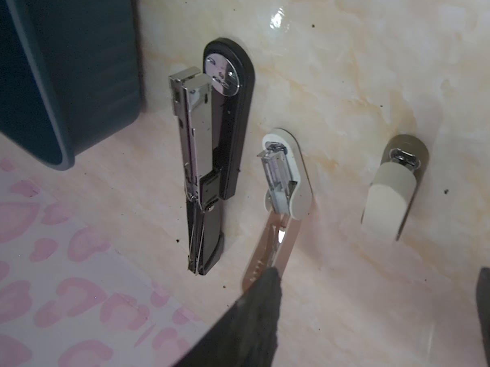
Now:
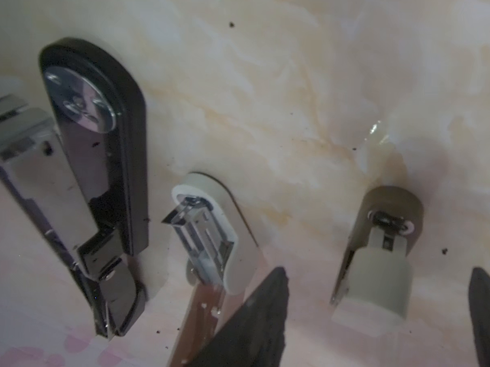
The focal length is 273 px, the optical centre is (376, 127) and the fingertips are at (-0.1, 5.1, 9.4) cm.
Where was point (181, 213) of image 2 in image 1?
[266, 154]
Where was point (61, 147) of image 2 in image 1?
[210, 100]
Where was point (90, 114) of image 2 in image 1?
[225, 83]
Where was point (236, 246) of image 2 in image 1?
[299, 185]
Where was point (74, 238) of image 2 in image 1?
[200, 169]
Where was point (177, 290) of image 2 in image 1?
[246, 239]
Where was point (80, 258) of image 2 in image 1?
[199, 187]
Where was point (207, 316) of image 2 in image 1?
[276, 233]
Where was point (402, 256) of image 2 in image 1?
[412, 187]
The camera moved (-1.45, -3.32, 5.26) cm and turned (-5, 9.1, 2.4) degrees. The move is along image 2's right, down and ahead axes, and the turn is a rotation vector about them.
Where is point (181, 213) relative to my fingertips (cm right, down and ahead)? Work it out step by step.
In image 1: (266, 154)
Lens distortion: small
Corrected for the turn = (266, 154) rotated by (5, -9.1, -2.4) degrees = (213, 137)
Parallax in y = 137 − 213 = -76 px
Pixels from centre = 137 − 127 = 10 px
Depth = (focal length × move down − pixels from centre × move ahead) / parallax = (273 × (-3.32) − 10 × 5.26) / (-76) = (-906.36 − 52.6) / (-76) = -958.96 / (-76) = 12.6 cm
Right of the camera ≈ -9.0 cm
Down from the camera ≈ 3.7 cm
Offset = (right, down, depth) − fingertips = (-9.0, 3.7, 12.6) − (-0.1, 5.1, 9.4) = (-8.9, -1.4, 3.2) cm
Is that point where the fingertips would close? no
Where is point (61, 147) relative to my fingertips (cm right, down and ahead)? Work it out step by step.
In image 1: (210, 100)
Lens distortion: small
Corrected for the turn = (210, 100) rotated by (5, -9.1, -2.4) degrees = (139, 80)
Parallax in x = 139 − 61 = 78 px
Pixels from centre = 139 − 376 = -237 px
Depth = (focal length × move right − pixels from centre × move ahead) / parallax = (273 × (-1.45) − (-237) × 5.26) / 78 = (-395.85 − (-1246.62)) / 78 = 850.77 / 78 = 10.9 cm
Right of the camera = (x − centre x) × depth / focal length = (61 − 376) × 10.9 / 273 = -12.6 cm
Down from the camera = (y − centre y) × depth / focal length = (147 − 127) × 10.9 / 273 = 0.8 cm
Offset = (right, down, depth) − fingertips = (-12.6, 0.8, 10.9) − (-0.1, 5.1, 9.4) = (-12.5, -4.3, 1.5) cm
Is that point where the fingertips would close? no
